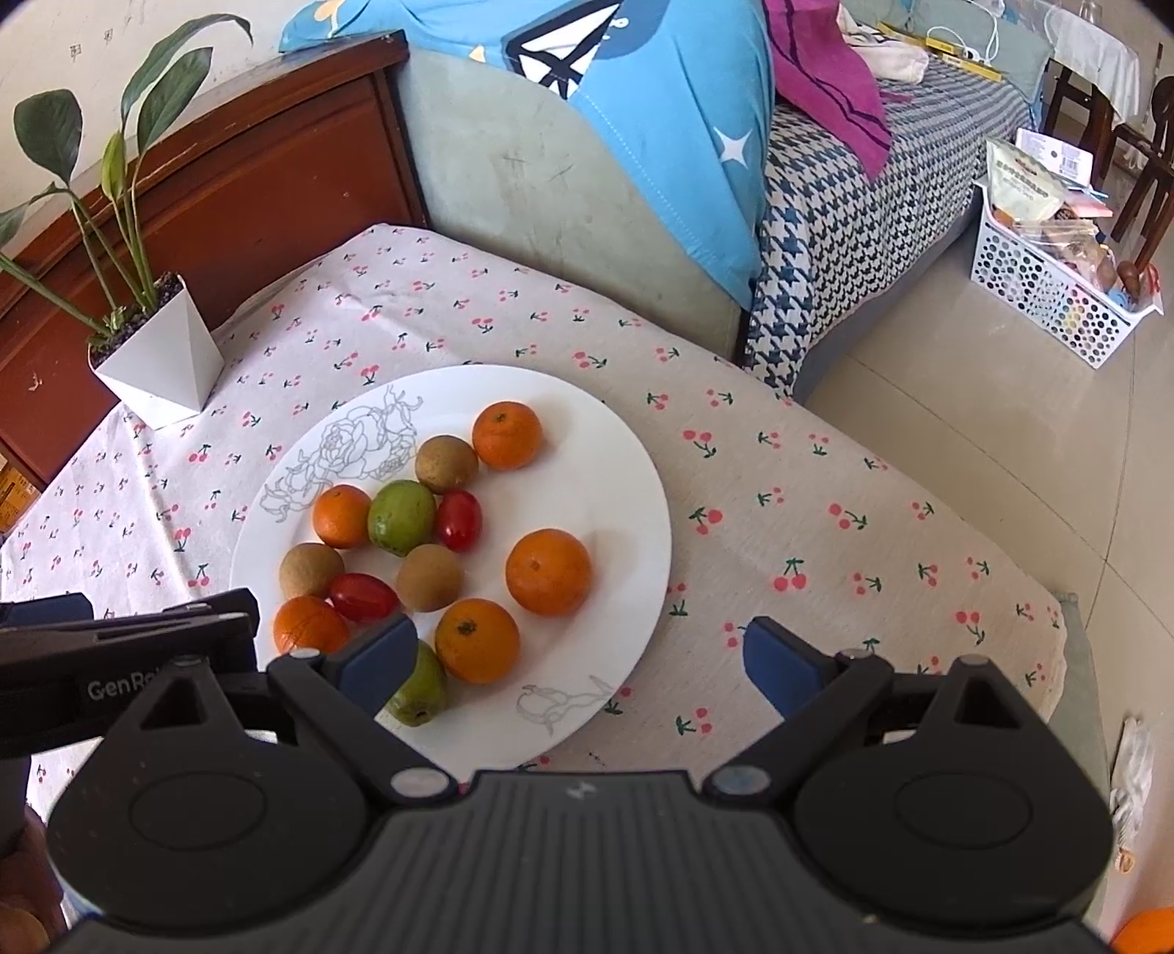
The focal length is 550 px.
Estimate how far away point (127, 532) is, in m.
0.267
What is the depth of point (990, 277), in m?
0.790
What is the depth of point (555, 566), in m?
0.197
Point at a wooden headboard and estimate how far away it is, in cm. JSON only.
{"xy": [295, 157], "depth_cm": 34.1}
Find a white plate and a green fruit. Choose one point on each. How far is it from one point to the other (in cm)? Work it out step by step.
White plate: pixel (593, 481), depth ≈ 24.0 cm
Green fruit: pixel (401, 514), depth ≈ 21.9 cm
Gap across the image ≈ 8.1 cm
Depth gap = 24.0 − 21.9 = 2.1 cm
Straight-line distance = √(gap across the image² + depth gap²) = √(8.1² + 2.1²) = 8.4 cm
